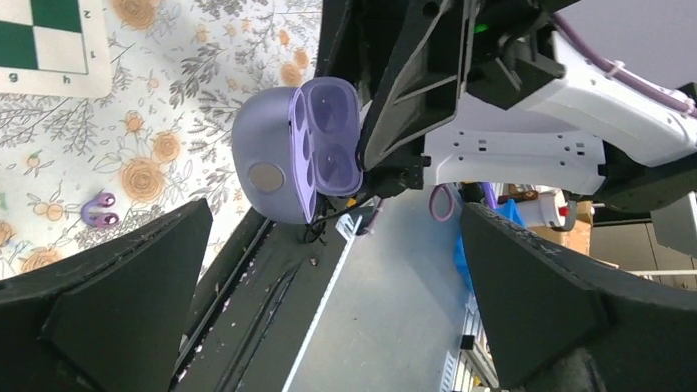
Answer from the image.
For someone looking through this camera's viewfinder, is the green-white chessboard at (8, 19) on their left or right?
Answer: left
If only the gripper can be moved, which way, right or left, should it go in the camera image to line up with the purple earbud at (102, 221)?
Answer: left
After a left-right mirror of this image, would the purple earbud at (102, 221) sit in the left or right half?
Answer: right
